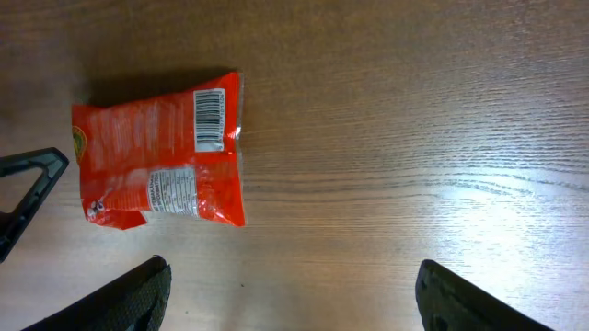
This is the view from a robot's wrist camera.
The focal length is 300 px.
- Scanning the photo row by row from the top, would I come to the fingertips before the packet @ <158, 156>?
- no
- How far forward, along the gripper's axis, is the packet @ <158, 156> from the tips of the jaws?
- 136 mm
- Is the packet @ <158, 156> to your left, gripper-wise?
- yes
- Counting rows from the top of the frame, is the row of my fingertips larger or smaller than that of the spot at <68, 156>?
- larger
